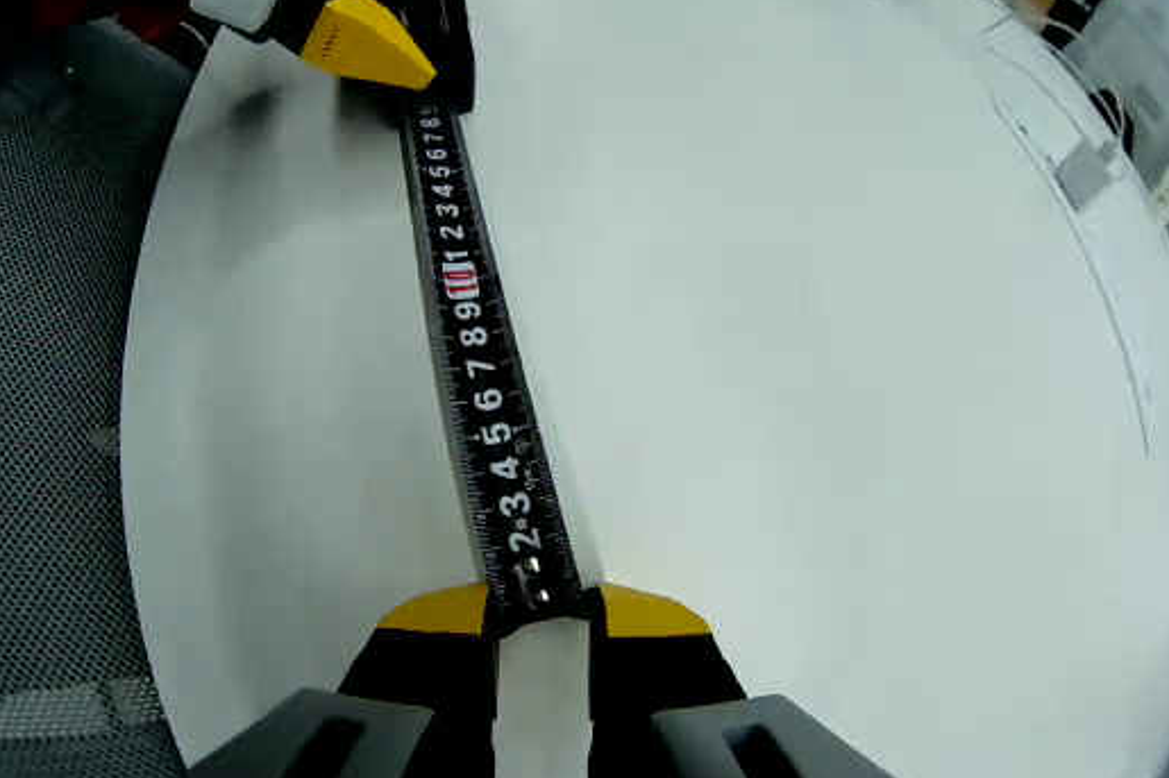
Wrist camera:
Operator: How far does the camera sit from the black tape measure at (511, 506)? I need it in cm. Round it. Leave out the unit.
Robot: 11
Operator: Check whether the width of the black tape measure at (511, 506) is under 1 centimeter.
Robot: No.
